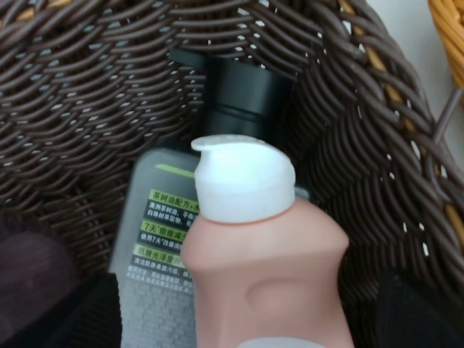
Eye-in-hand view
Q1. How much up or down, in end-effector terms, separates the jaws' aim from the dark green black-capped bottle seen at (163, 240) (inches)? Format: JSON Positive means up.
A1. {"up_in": 0.1}

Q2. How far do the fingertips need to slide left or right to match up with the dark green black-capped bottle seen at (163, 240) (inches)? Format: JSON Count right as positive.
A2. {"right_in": -1.0}

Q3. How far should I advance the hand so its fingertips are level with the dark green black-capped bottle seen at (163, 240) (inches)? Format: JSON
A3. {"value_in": 0.8}

